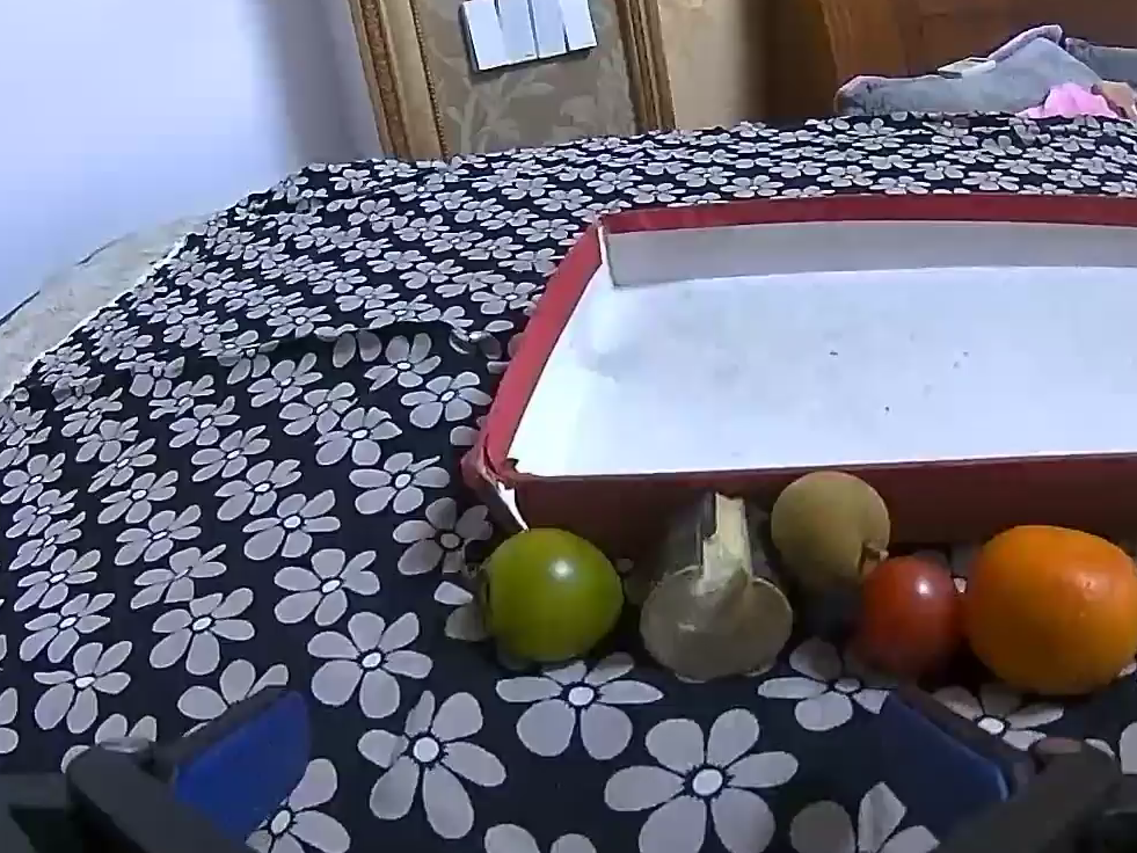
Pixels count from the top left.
Q1. Which of the image's two halves, left or right, should you print if you want the small red tomato located at (906, 636) in the print?
A1. Right.

Q2. If the image were rotated 180 degrees in its own plane, which side of the small red tomato located at (906, 636) would the green tomato located at (552, 595) be on, left or right?
A2. Right.

